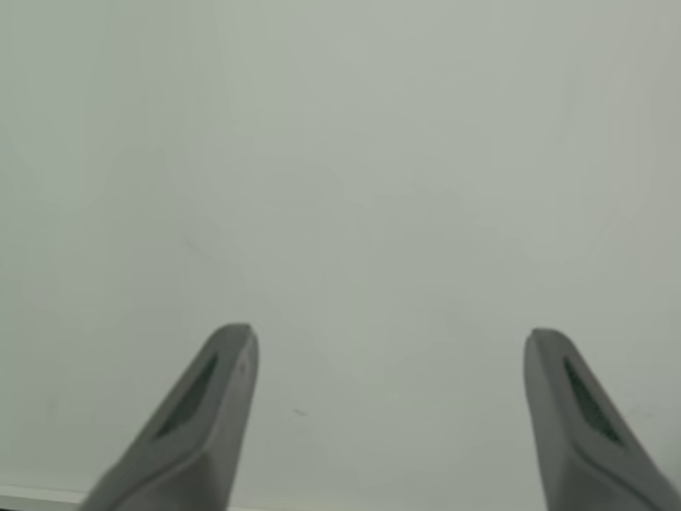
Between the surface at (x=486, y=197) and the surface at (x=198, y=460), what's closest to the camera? surface at (x=198, y=460)
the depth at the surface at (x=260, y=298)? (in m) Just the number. 0.614
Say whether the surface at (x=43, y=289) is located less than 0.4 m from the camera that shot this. No
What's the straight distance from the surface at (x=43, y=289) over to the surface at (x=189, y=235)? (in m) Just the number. 0.175
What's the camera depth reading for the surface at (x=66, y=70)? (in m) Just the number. 0.583
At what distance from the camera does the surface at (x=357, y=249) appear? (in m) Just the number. 0.568
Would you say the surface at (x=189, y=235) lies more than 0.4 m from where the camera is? Yes
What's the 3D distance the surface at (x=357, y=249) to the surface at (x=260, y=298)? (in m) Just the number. 0.106
